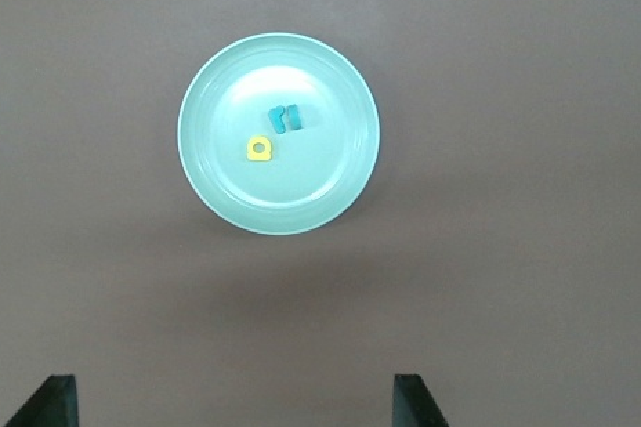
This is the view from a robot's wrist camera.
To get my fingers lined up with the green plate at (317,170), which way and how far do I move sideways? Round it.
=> 6 cm right
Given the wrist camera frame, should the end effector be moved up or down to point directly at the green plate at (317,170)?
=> Up
